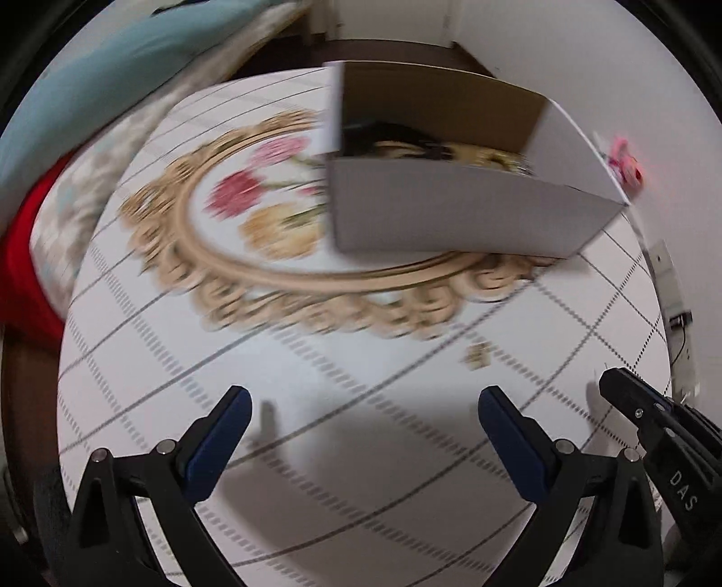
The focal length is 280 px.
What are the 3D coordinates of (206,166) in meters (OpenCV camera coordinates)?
(-0.133, -0.118, 0.184)

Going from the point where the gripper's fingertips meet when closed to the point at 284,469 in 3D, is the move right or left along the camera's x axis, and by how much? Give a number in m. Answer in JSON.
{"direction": "left", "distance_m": 0.039}

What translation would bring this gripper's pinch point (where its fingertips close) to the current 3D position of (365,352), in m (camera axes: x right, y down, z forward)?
(0.001, -0.012, 0.007)

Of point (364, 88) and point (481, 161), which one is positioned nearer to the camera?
point (364, 88)

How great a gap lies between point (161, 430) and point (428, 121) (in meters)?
0.280

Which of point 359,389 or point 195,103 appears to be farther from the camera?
point 195,103

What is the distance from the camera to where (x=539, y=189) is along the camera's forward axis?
102 mm

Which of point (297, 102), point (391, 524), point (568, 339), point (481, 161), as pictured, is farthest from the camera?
point (297, 102)

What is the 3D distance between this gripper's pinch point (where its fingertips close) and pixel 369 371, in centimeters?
0.6

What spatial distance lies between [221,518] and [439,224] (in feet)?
0.645

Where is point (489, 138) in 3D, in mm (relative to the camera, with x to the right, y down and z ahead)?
(108, -145, 189)

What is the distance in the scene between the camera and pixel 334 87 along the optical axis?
11.4 centimetres

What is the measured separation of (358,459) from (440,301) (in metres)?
0.093

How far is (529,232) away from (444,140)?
11.6 cm

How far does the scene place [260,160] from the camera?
185mm

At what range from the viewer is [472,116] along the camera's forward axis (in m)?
0.170

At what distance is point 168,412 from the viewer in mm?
120

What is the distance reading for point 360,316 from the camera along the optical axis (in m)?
0.144

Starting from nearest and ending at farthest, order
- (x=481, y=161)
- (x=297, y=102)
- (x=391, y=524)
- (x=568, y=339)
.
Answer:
(x=391, y=524) → (x=568, y=339) → (x=481, y=161) → (x=297, y=102)

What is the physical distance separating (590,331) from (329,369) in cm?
17.6

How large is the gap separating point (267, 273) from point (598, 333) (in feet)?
0.740

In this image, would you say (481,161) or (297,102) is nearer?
(481,161)

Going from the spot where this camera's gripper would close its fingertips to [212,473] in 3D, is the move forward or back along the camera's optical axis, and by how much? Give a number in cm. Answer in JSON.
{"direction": "back", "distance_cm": 6.3}

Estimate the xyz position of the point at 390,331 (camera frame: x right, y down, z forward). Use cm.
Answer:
(1.3, 1.2, 14.2)

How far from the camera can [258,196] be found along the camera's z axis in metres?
0.171

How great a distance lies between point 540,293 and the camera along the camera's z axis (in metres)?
0.153

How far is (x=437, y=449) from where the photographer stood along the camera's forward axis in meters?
0.121
